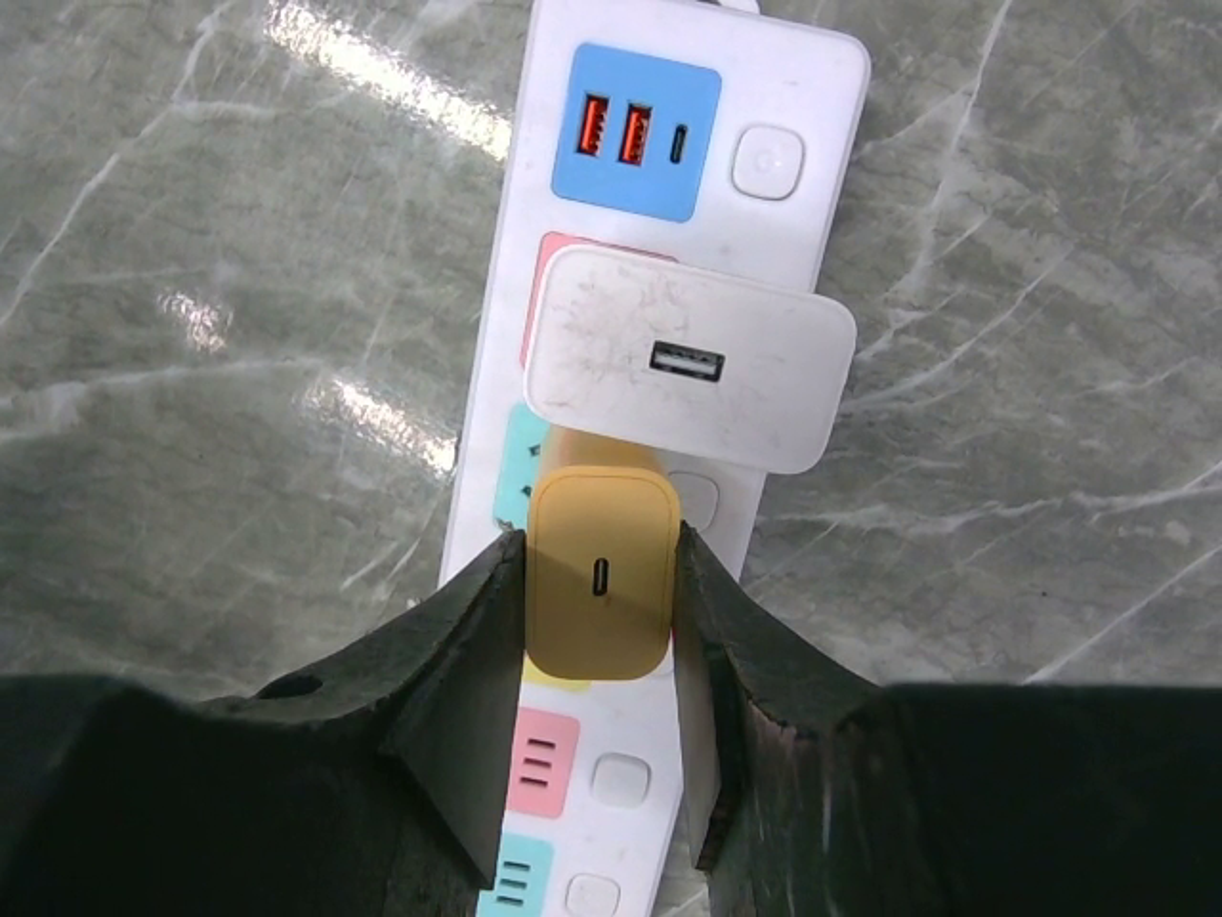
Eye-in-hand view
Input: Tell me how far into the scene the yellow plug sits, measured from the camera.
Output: 13.6 cm
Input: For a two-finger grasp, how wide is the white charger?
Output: 3.1 cm
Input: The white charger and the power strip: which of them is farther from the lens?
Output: the power strip
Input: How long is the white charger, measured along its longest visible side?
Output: 5.4 cm
